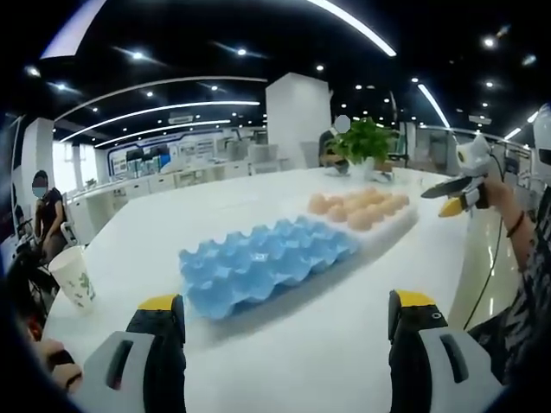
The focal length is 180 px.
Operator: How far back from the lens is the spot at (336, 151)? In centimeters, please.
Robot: 94.5 centimeters
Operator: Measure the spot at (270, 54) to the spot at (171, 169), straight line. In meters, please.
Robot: 2.898 meters
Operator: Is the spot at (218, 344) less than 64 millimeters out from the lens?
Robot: no
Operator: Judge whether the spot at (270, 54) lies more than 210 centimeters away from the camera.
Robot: yes
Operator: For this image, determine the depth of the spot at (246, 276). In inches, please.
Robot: 7.8 inches
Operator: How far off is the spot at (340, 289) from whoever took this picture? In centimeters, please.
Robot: 19.8 centimeters
